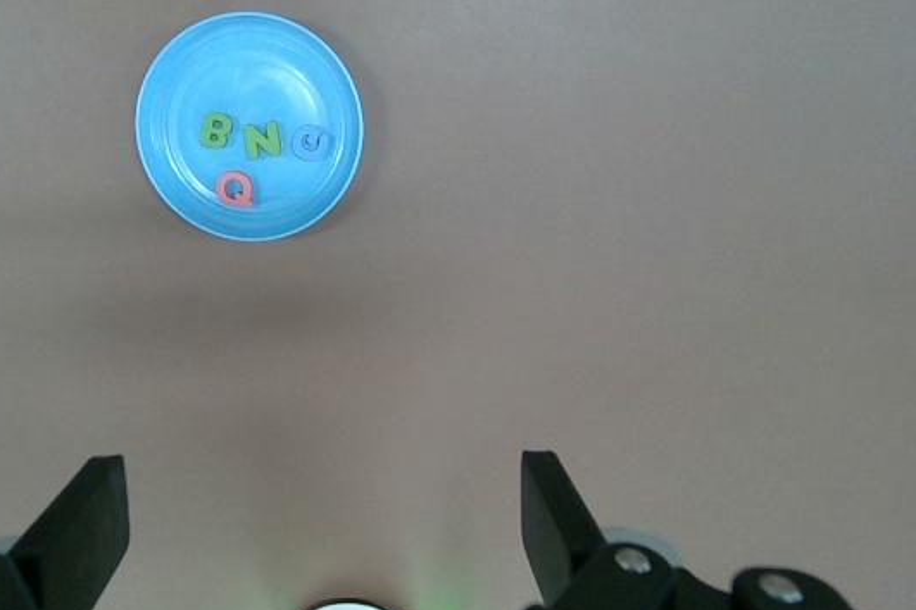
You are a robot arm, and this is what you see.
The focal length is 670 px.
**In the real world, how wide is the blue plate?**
Around 7.8 inches.

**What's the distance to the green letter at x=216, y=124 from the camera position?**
Around 23.5 inches.

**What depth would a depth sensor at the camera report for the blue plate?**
Around 23.6 inches.

